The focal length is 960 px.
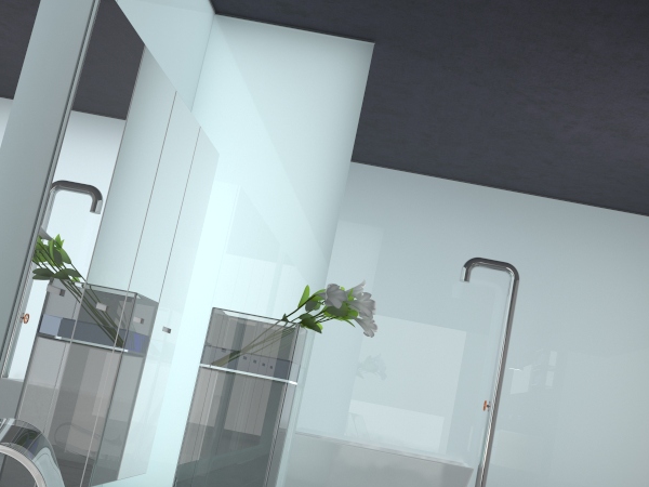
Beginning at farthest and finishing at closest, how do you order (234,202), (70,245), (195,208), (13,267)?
(234,202) → (195,208) → (70,245) → (13,267)

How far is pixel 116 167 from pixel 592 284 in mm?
7306

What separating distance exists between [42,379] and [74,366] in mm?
369

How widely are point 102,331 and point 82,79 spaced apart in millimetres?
1451

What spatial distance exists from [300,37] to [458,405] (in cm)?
495

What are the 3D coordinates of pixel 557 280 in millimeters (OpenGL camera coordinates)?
(2656, -427, -10771)

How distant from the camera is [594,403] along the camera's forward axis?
10.5 metres

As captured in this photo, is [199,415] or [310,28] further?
[310,28]

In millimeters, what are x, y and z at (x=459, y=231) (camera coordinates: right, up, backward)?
(1550, 143, -10952)

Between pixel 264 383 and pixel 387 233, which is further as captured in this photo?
pixel 387 233

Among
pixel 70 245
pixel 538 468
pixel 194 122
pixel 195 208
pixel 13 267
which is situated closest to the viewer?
pixel 13 267

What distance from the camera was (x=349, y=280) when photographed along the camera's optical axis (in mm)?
10941

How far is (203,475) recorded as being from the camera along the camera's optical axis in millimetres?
6129

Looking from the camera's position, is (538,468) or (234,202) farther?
(538,468)

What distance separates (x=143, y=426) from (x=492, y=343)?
5.46 meters

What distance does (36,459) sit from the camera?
183 cm

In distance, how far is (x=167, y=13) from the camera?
6347 millimetres

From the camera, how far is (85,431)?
16.5 feet

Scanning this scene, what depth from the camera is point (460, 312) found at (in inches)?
425

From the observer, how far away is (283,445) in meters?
6.64

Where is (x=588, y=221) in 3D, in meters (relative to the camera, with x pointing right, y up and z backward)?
(3.05, 0.26, -10.87)

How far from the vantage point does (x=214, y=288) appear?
7136 mm

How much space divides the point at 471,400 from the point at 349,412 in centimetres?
135
